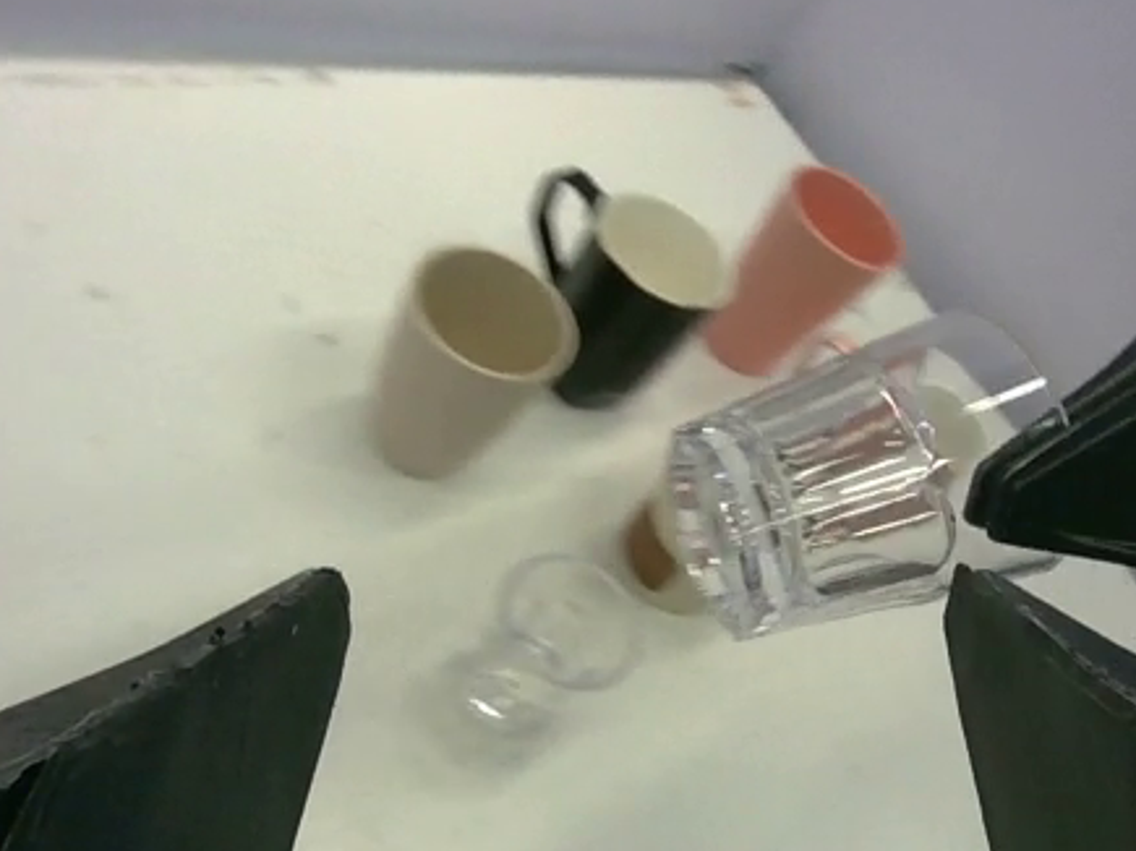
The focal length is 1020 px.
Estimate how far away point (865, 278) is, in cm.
62.4
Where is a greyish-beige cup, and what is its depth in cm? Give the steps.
Pixel: (481, 335)
Opposite edges: (377, 427), (533, 277)
Apparent span = √((533 - 377)² + (427 - 277)²) = 216 px
Physical span ≈ 10.4 cm
Depth = focal length × physical span / apparent span = 1020 × 10.4 / 216 = 49.1 cm
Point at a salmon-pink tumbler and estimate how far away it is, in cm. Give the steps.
Pixel: (860, 249)
Opposite edges: (706, 337), (871, 197)
Apparent span = √((871 - 706)² + (337 - 197)²) = 216 px
Physical span ≈ 14.2 cm
Depth = focal length × physical span / apparent span = 1020 × 14.2 / 216 = 67.1 cm
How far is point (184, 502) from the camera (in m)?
0.442
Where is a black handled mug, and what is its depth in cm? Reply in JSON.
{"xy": [643, 278], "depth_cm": 54.5}
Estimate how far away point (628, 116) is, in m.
0.805
